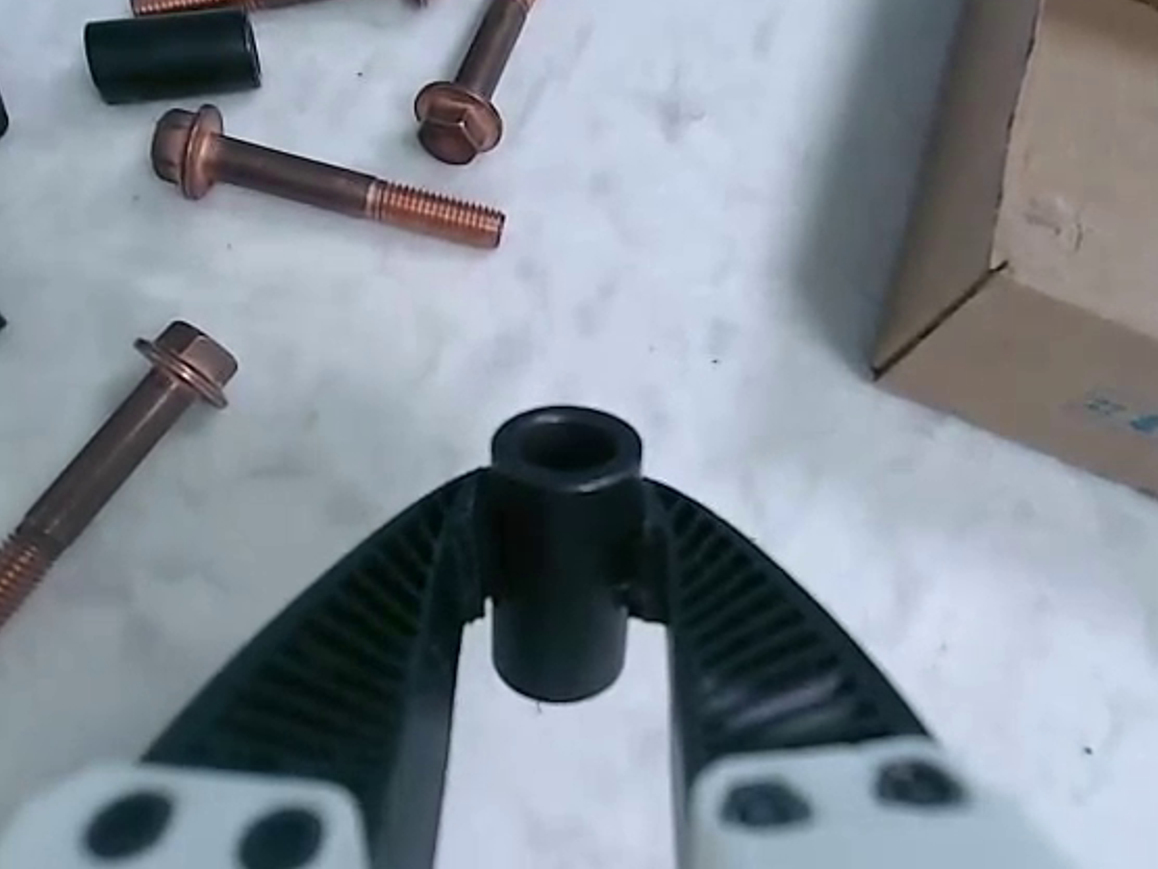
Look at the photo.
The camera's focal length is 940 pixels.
[INFO] deeper of the copper-coloured flanged bolt at (76, 507) and the short black cylindrical sleeve at (565, 578): copper-coloured flanged bolt
[INFO] the copper-coloured flanged bolt at (76, 507) to the white table at (709, 286) dist (inches): 5.1
[INFO] the loose sleeve at (171, 57) breadth (inches): 0.7
[INFO] shallower of the open brown cardboard box at (1146, 180) and the loose sleeve at (171, 57): loose sleeve
[INFO] est. distance the loose sleeve at (171, 57) to the open brown cardboard box at (1146, 180) (inches): 8.9
